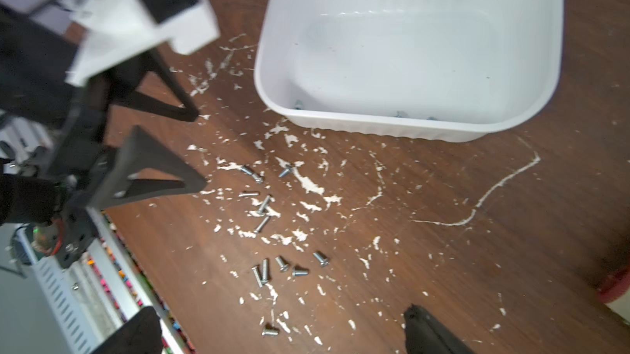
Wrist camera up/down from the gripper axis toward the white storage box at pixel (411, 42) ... up
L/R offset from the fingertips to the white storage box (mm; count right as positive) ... 141
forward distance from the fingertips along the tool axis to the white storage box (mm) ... 254
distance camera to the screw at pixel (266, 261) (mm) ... 289
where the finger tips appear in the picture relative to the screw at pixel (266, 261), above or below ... below
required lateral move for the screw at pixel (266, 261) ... left
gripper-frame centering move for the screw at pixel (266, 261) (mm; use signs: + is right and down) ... [-17, 121]
